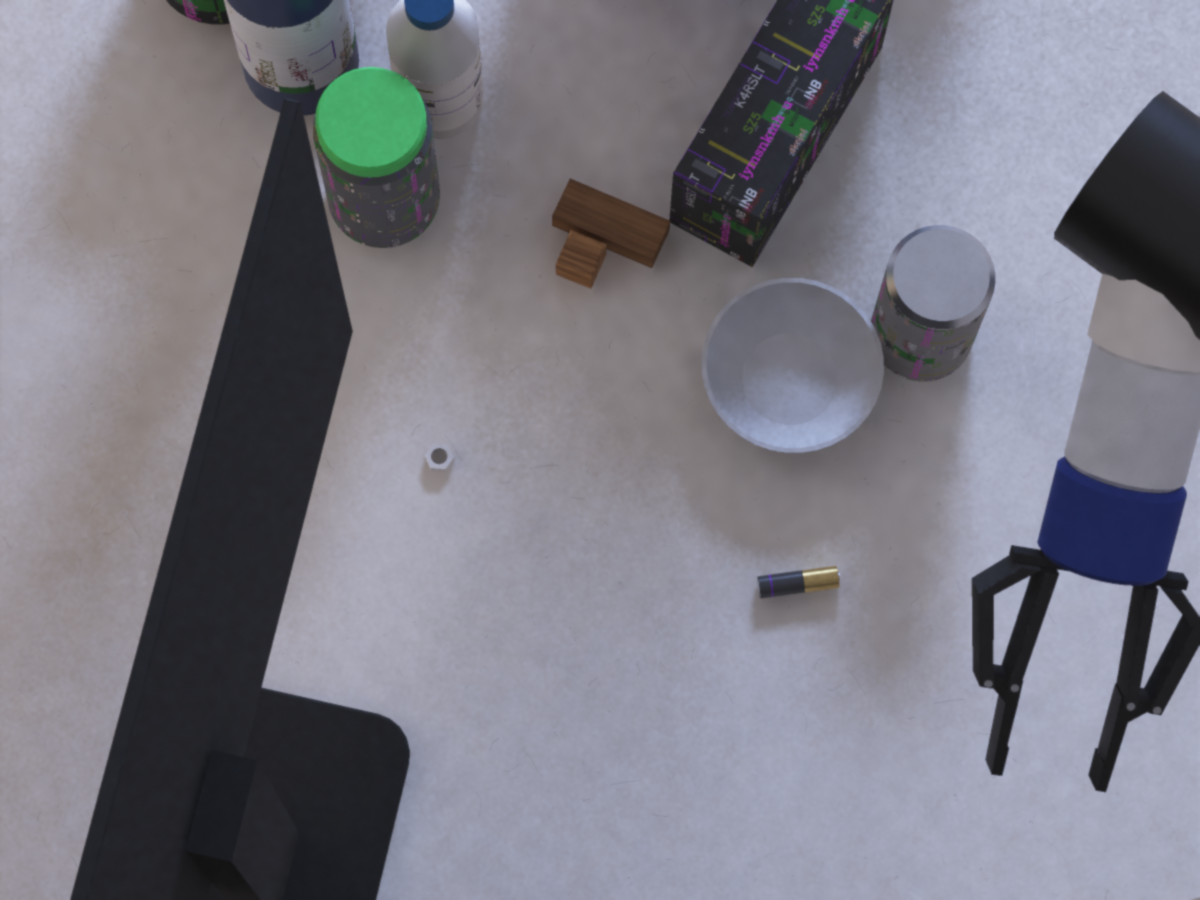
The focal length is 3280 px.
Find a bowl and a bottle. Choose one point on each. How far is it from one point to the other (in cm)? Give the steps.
Bowl: pixel (792, 365), depth: about 207.9 cm
Bottle: pixel (439, 59), depth: about 200.2 cm
Difference in the image plane: about 28.7 cm
Depth difference = 207.9 - 200.2 = 7.7 cm
Distance = sqrt(difference in the image plane^2 + depth difference^2) = sqrt(28.7^2 + 7.7^2) = 29.7 cm
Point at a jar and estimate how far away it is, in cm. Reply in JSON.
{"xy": [377, 157], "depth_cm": 196.4}
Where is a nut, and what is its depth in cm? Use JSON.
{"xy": [439, 449], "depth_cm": 206.3}
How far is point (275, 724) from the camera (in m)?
2.01
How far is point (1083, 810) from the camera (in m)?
2.01
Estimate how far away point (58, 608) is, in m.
2.04
